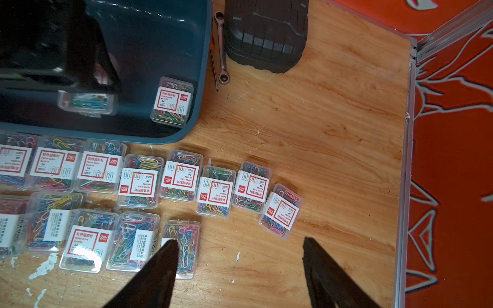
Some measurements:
Suppose the image were accidentally flipped top-to-bottom. On which side of centre would the rows seen at (x=140, y=181) then be, left or right?
Left.

If a robot sorting these two by position mixed up its rule and ordered them left-to-right instead of right-to-left, which comes first, the rows seen at (x=140, y=181) or the wrench seen at (x=221, y=45)?
The rows.

If someone viewed this photo upside down, would the wrench seen at (x=221, y=45) look lower than the rows seen at (x=140, y=181) to them?
Yes.

Suppose the image is mirrored top-to-bottom; is the rows seen at (x=140, y=181) then positioned higher in it than the wrench seen at (x=221, y=45)?
Yes.

